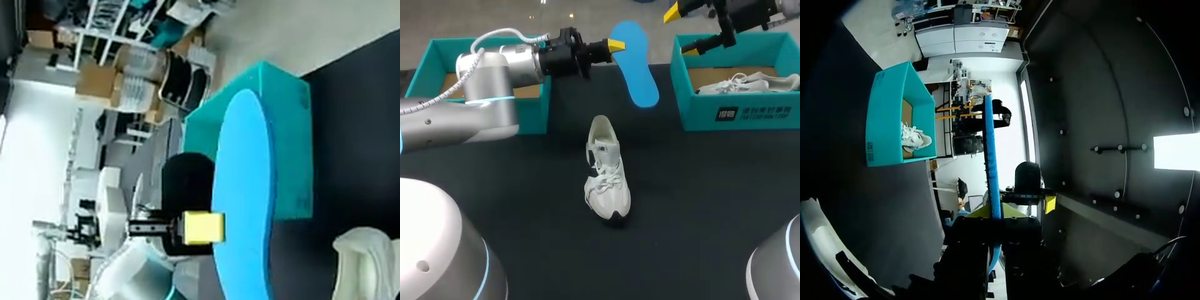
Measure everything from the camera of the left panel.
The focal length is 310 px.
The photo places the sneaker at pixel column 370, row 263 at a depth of 0.35 metres.
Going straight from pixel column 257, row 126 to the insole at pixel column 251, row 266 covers 0.09 metres.
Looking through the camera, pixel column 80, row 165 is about 4.51 metres away.
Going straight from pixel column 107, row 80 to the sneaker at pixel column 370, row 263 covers 2.73 metres.
